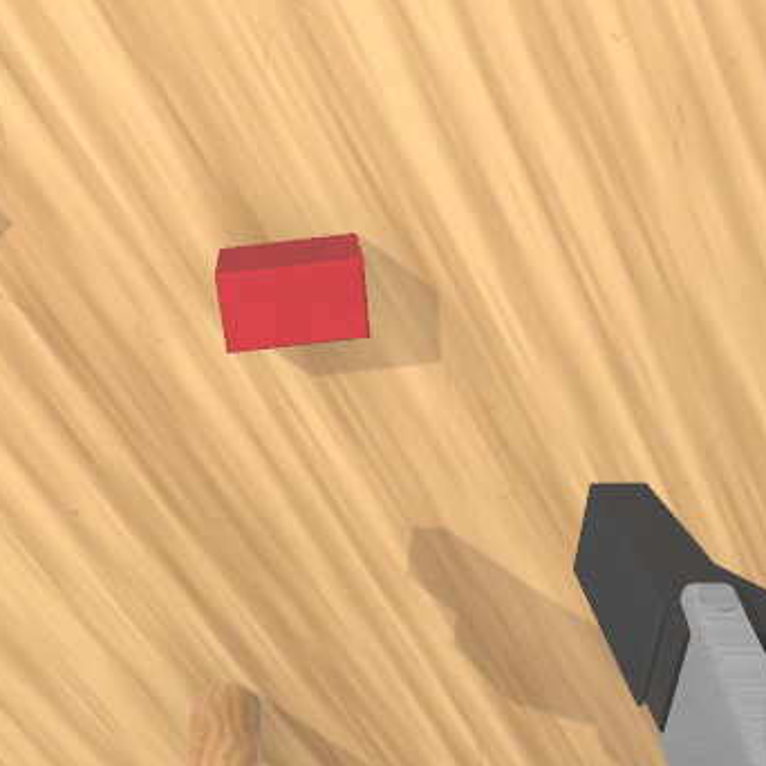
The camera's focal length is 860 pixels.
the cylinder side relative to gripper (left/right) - left
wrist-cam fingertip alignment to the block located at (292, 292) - right 0.3 inches; up 0.4 inches
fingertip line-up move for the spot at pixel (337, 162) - right 0.7 inches; up 1.5 inches
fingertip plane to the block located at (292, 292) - 3.1 inches
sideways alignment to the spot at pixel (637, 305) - right 4.1 inches
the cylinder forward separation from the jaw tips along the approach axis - 2.8 inches
